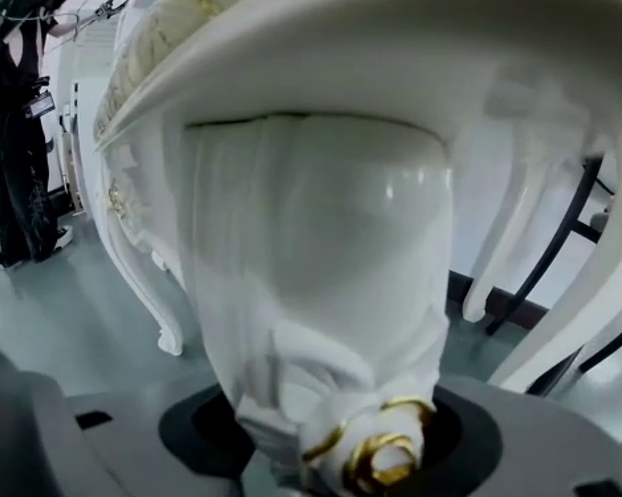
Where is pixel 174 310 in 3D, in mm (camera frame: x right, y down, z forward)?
(-391, 171, 501)

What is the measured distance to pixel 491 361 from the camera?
0.381 m

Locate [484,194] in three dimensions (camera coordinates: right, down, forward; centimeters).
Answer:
(47.5, -16.0, 43.8)

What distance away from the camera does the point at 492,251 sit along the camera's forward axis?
40.1 centimetres

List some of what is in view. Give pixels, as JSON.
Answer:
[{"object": "gold rosette", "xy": [382, 452]}]

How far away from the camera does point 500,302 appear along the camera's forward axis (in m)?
0.461

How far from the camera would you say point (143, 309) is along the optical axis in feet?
1.624

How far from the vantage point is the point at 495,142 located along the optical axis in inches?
14.79

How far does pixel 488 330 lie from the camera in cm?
44.4

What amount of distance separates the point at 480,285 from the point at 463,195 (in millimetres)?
257

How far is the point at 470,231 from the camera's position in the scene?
1.609 feet

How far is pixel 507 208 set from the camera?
0.375 metres
